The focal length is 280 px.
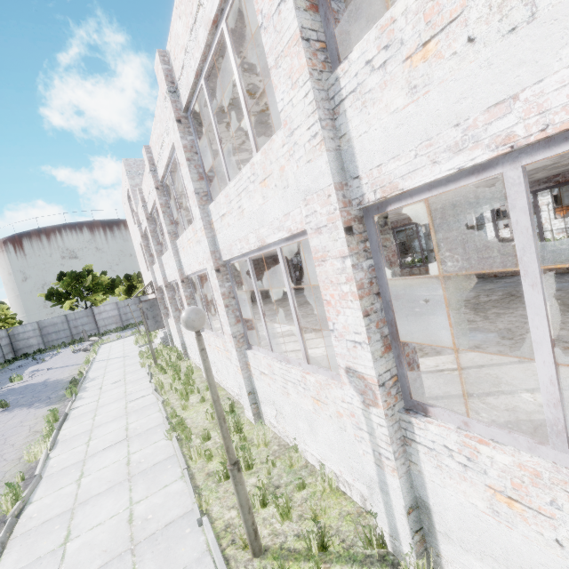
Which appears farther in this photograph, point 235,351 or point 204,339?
point 204,339

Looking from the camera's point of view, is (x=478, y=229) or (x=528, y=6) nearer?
(x=528, y=6)

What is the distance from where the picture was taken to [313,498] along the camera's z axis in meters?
4.08

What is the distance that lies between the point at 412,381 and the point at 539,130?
101 inches

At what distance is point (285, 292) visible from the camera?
78.5 ft

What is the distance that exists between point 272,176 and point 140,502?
20.8 ft

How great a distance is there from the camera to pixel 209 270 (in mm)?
7113

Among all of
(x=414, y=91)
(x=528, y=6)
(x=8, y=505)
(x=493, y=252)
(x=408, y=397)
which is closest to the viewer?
(x=528, y=6)

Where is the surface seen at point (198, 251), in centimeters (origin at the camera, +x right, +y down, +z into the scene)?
(-249, -97, 824)

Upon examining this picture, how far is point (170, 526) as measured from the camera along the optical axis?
4.65 meters

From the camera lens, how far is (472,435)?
250 centimetres

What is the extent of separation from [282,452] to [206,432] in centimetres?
244

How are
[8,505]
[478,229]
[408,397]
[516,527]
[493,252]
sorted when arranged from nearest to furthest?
[516,527] → [408,397] → [8,505] → [493,252] → [478,229]

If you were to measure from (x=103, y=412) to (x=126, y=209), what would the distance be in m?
18.6

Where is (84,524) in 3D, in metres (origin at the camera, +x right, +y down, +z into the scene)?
(-3.60, 4.34, 5.13)

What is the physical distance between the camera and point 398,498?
3125mm

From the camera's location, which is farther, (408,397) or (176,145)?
(176,145)

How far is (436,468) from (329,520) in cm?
218

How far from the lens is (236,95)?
6.88 metres

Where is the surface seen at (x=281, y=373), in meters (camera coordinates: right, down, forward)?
(-0.06, 1.71, 5.45)

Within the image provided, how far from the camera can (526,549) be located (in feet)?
7.44

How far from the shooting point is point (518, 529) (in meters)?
2.28

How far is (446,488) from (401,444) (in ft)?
1.67
